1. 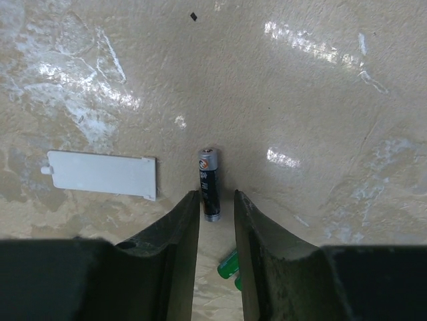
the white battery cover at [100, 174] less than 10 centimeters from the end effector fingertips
yes
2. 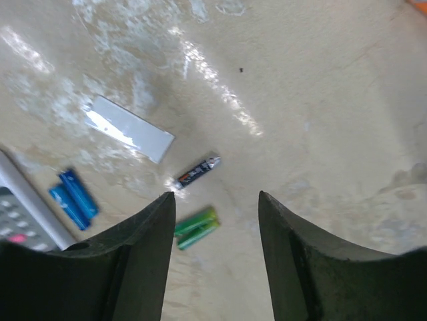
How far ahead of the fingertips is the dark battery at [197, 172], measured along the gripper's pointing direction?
5.4 centimeters
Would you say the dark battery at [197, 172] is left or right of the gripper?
left
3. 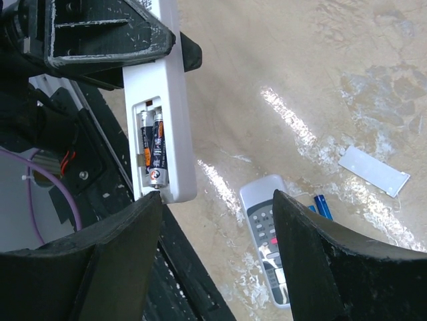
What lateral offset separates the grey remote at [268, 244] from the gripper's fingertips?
right by 5.4 centimeters
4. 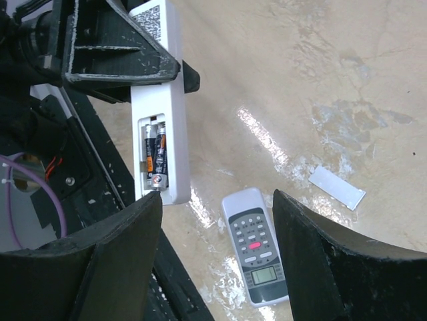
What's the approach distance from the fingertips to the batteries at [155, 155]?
3.7 centimeters
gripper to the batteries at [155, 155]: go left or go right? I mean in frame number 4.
left
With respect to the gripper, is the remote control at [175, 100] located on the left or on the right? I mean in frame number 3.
left
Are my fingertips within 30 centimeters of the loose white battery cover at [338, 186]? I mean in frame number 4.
yes
